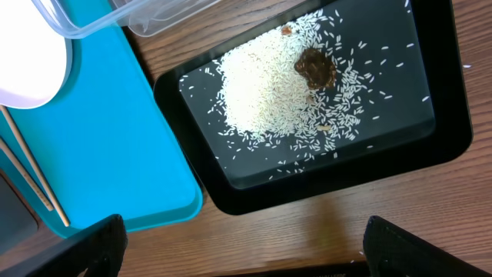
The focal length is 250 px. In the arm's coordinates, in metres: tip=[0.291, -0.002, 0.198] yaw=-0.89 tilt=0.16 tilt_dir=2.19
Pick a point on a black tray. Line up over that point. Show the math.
Black tray: at (419, 145)
Spot straight below the gripper: (273, 95)
Error right in the picture ≈ 0.161 m
Error up in the picture ≈ -0.046 m
Picture right, in the arm's axes = (cos(yaw), sin(yaw)) = (cos(-0.89), sin(-0.89)) = (0.629, -0.777)
Picture up, in the arm's axes = (-sin(yaw), cos(yaw)) = (0.777, 0.629)
Move = error right × picture right + error up × picture up = 0.161 × (0.629, -0.777) + (-0.046) × (0.777, 0.629) = (0.066, -0.154) m
New position = tip + move = (0.291, -0.002) + (0.066, -0.154) = (0.357, -0.156) m
Length of the move = √(0.066² + (-0.154)²) = 0.168 m
Lined up to begin with (within 0.02 m)? 0.168 ≥ 0.02, so no
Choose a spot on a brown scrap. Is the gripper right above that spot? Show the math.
Brown scrap: at (315, 66)
Spot straight below the gripper: (273, 95)
Error right in the picture ≈ 0.040 m
Error up in the picture ≈ 0.036 m
Picture right, in the arm's axes = (cos(yaw), sin(yaw)) = (cos(-0.89), sin(-0.89)) = (0.629, -0.777)
Picture up, in the arm's axes = (-sin(yaw), cos(yaw)) = (0.777, 0.629)
Move = error right × picture right + error up × picture up = 0.040 × (0.629, -0.777) + 0.036 × (0.777, 0.629) = (0.053, -0.008) m
New position = tip + move = (0.291, -0.002) + (0.053, -0.008) = (0.344, -0.010) m
Length of the move = √(0.053² + (-0.008)²) = 0.054 m
Lined up (within 0.02 m)? 0.054 ≥ 0.02, so no
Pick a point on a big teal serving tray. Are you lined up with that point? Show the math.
Big teal serving tray: at (101, 141)
Spot straight below the gripper: (273, 95)
Error right in the picture ≈ -0.236 m
Error up in the picture ≈ -0.077 m
Picture right, in the arm's axes = (cos(yaw), sin(yaw)) = (cos(-0.89), sin(-0.89)) = (0.629, -0.777)
Picture up, in the arm's axes = (-sin(yaw), cos(yaw)) = (0.777, 0.629)
Move = error right × picture right + error up × picture up = -0.236 × (0.629, -0.777) + (-0.077) × (0.777, 0.629) = (-0.208, 0.135) m
New position = tip + move = (0.291, -0.002) + (-0.208, 0.135) = (0.083, 0.133) m
Length of the move = √((-0.208)² + 0.135²) = 0.248 m
Lined up (within 0.02 m)? 0.248 ≥ 0.02, so no
